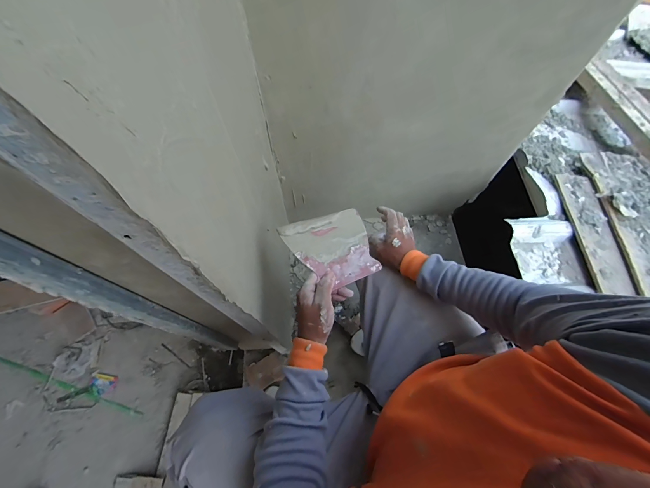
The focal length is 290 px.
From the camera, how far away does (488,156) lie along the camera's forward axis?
911 mm

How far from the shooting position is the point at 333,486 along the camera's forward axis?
405 mm

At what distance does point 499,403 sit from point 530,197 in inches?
34.98

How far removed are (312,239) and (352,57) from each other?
38.1cm

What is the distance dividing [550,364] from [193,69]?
1.309 ft

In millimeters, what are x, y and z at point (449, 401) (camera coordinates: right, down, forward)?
(132, 168, 311)

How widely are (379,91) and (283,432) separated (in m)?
0.693

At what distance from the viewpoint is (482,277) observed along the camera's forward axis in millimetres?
477

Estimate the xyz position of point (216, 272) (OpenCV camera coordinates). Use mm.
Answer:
(-107, 28, 288)

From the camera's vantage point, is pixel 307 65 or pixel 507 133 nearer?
pixel 307 65

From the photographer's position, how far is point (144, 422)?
3.940ft

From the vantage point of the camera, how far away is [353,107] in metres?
0.711

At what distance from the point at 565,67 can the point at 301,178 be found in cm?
70.6

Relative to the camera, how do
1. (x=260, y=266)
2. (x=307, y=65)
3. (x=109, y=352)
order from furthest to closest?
(x=109, y=352)
(x=307, y=65)
(x=260, y=266)

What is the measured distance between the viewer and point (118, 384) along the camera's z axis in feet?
4.099

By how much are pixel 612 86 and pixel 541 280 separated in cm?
83.1

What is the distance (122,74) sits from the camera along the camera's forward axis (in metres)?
0.157

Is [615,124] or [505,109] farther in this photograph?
[615,124]

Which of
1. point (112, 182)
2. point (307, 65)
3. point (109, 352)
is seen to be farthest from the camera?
point (109, 352)

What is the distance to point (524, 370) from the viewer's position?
25.5 cm

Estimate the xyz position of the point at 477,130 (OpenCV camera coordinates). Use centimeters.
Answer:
(42.2, -31.4, 80.9)

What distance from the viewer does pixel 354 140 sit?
819 mm

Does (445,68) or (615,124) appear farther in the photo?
(615,124)
